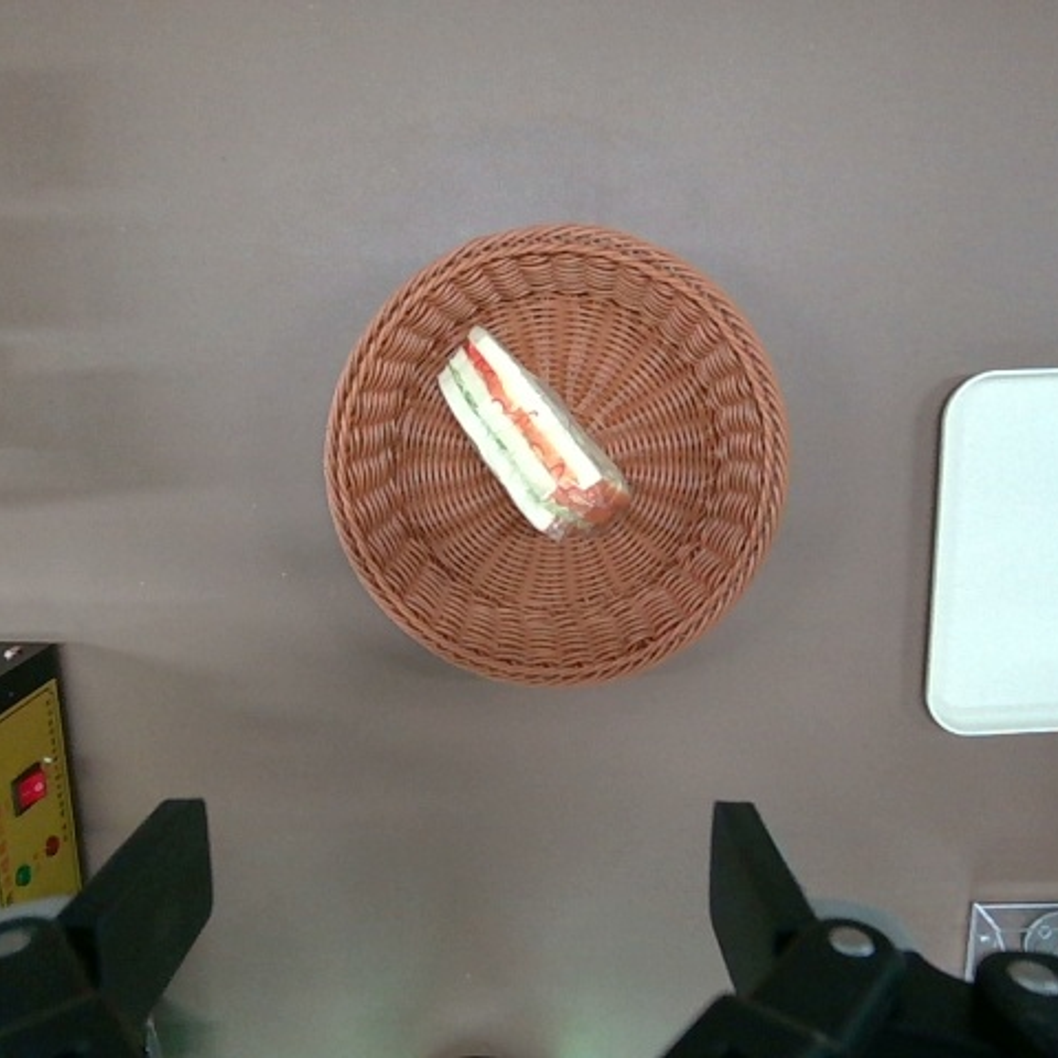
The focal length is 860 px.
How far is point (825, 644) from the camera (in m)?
0.63
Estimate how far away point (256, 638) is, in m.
0.63
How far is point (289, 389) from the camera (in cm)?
58.8
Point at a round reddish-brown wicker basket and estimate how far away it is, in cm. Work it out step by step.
Position in the image: (649, 353)
Opposite edges: (556, 225), (556, 684)
Size in the image = 684 - 225 = 459 px
True size ≈ 29.2 cm
Distance from the camera = focal length · true size / size in the image = 860 · 29.2 / 459 = 54.7 cm
